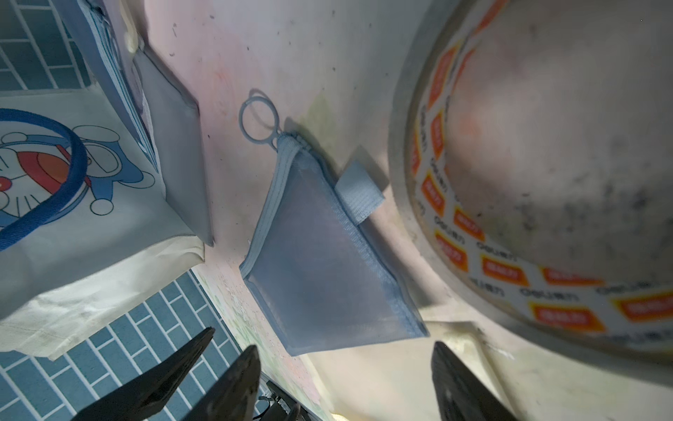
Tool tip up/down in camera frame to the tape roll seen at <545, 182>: Up.
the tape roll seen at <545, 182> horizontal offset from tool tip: 5.9 centimetres right.
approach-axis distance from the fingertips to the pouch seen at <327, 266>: 6.9 centimetres.
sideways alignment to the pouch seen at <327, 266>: 0.9 centimetres left.
